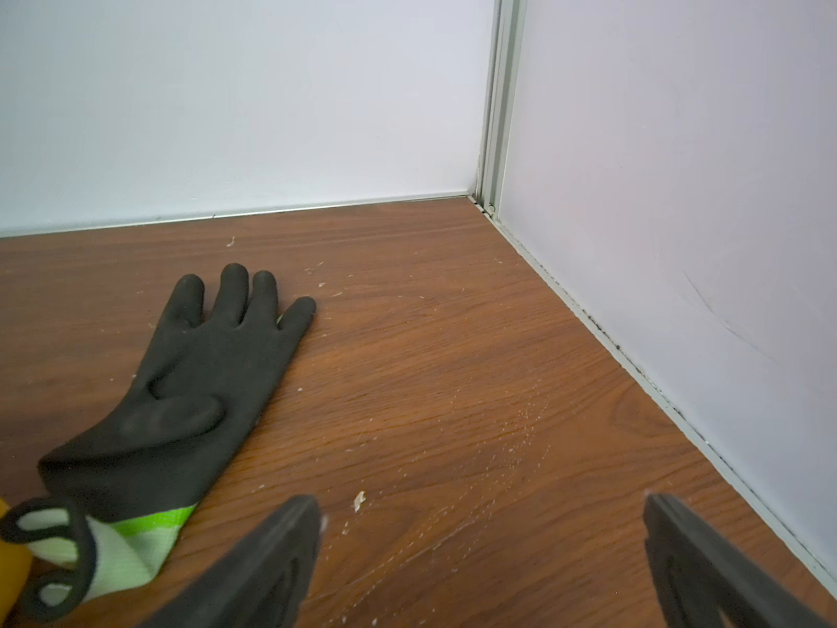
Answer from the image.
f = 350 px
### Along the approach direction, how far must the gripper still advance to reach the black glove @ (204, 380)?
approx. 13.3 cm

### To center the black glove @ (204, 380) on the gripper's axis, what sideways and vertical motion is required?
18.7 cm to the left and 5.6 cm down

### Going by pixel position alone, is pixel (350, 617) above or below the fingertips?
below

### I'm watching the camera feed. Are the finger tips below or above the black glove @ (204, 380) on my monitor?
below

